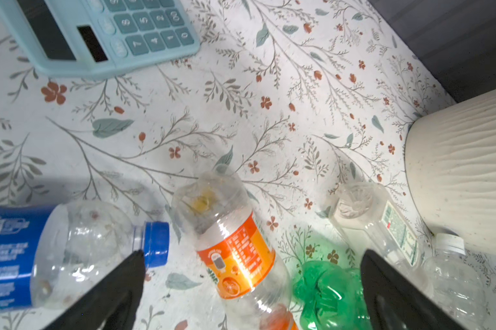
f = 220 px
Query: What's the horizontal offset of the orange-label bottle at (239,259) from the tool tip in this view (cm)? Positive means right.
Result: -0.8
Query: How far laterally do the gripper fingers have to travel to be aligned with the blue label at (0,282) (cm)? Use signs: + is right.
Result: -12.8
Query: Check whether the green bottle at (328,289) lies right of the TCP. Write 1 for yes and 0 for no.
Result: 1
Query: If we only count the gripper's forward direction, how far is the blue label from the fingertips (cm)?
Result: 0.9
